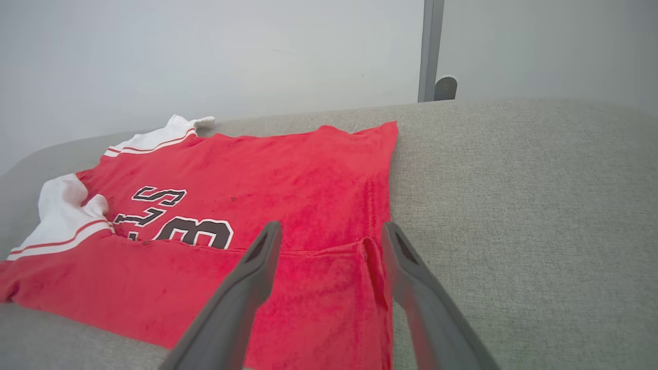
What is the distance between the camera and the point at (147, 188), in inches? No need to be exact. 12
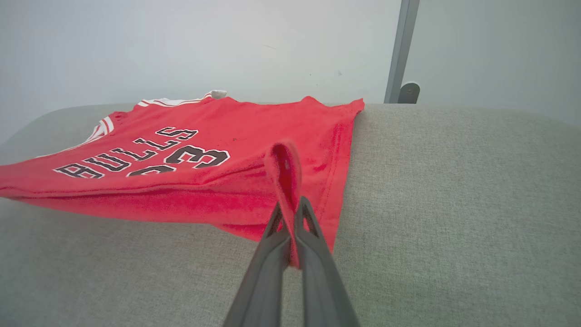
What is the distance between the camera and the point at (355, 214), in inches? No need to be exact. 8
